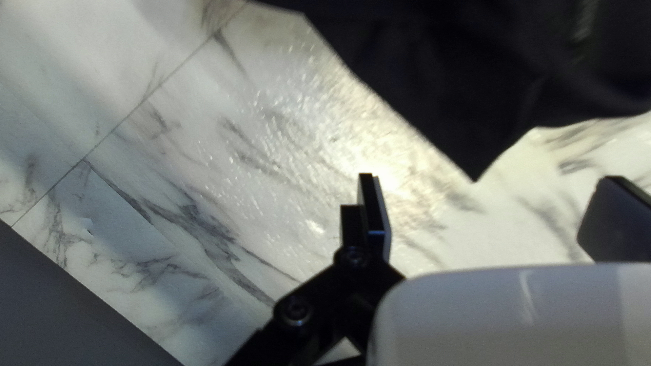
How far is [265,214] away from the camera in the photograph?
0.980 feet

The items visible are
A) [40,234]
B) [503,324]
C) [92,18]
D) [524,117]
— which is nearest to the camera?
[503,324]

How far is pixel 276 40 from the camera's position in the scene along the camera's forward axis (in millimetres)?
222

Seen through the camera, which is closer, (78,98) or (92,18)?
(92,18)

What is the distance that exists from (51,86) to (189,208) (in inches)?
5.31

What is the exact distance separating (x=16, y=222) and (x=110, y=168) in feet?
0.52

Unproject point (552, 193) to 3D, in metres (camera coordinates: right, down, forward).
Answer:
(0.146, 0.001, 0.237)

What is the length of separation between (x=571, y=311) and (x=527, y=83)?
0.16 metres

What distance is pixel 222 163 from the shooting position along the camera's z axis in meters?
0.28

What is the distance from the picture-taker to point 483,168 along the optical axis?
9.28 inches

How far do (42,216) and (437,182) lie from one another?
37.2 cm

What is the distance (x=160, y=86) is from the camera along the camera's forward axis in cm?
25.5

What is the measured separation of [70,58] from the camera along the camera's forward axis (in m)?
0.26

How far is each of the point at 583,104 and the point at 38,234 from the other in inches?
18.95

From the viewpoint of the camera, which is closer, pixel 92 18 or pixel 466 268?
pixel 92 18

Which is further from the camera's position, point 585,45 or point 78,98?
point 78,98

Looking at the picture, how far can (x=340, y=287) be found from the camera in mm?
99

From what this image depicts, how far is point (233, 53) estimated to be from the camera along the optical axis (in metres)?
0.23

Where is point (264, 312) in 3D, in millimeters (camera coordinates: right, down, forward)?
(-63, 122, 371)

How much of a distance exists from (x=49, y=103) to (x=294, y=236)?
217 millimetres

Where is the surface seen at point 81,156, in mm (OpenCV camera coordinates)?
(-206, -30, 307)

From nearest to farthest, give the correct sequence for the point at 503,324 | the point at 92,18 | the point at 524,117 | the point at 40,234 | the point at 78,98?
the point at 503,324 → the point at 524,117 → the point at 92,18 → the point at 78,98 → the point at 40,234

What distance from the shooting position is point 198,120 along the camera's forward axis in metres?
0.26
